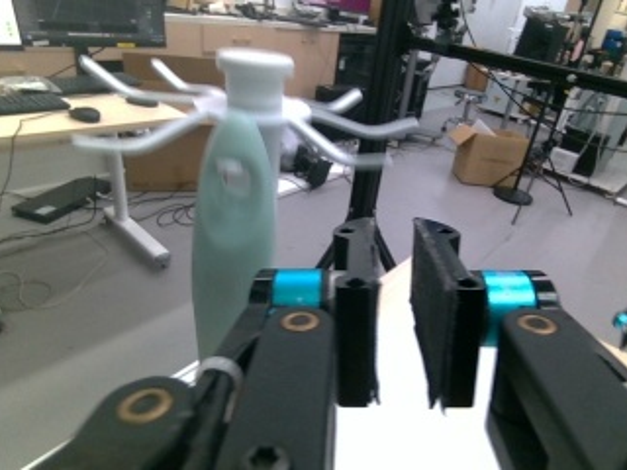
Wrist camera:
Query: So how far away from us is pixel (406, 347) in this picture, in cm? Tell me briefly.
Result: From the viewpoint of this photo, pixel (406, 347) is 63.6 centimetres away.
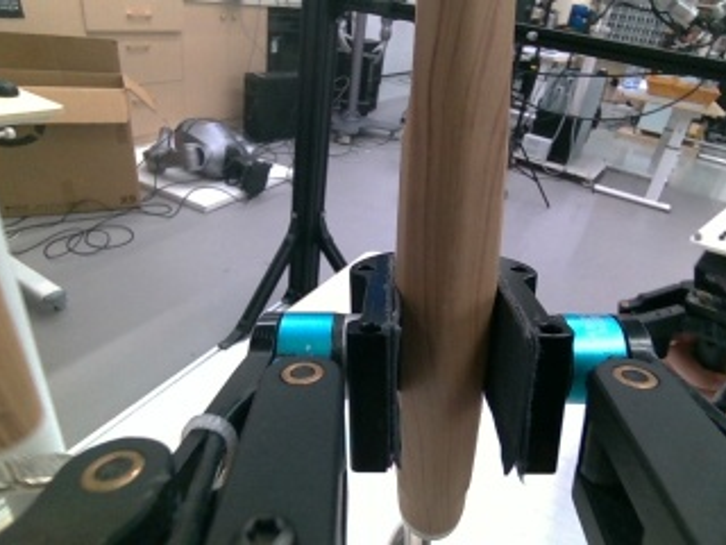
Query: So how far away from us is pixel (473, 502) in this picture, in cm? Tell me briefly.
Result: From the viewpoint of this photo, pixel (473, 502) is 45.0 centimetres away.
